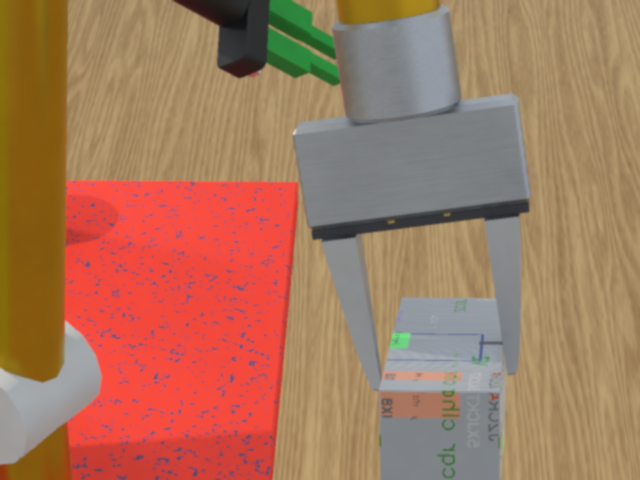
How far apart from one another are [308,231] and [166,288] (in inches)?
74.90

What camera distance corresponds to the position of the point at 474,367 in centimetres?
119.3

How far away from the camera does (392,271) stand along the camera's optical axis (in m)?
3.718

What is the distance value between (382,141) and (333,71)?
674 mm

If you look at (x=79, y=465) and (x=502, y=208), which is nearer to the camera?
(x=502, y=208)

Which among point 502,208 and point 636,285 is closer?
point 502,208

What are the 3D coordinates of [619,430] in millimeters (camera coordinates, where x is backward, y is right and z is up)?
(-3288, 486, -309)

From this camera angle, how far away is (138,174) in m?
4.047

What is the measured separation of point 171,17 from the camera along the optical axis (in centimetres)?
469.0

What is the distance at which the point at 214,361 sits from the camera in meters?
1.841

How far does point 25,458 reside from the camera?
1488mm

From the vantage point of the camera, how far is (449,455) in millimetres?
1161

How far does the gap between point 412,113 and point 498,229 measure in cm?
9.1

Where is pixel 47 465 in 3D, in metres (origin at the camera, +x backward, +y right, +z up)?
(-1.497, -0.201, -0.167)

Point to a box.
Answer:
(443,392)

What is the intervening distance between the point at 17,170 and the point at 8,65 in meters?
0.080

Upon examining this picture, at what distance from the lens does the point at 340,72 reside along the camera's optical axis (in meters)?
1.200

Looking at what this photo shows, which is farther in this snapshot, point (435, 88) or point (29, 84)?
point (29, 84)
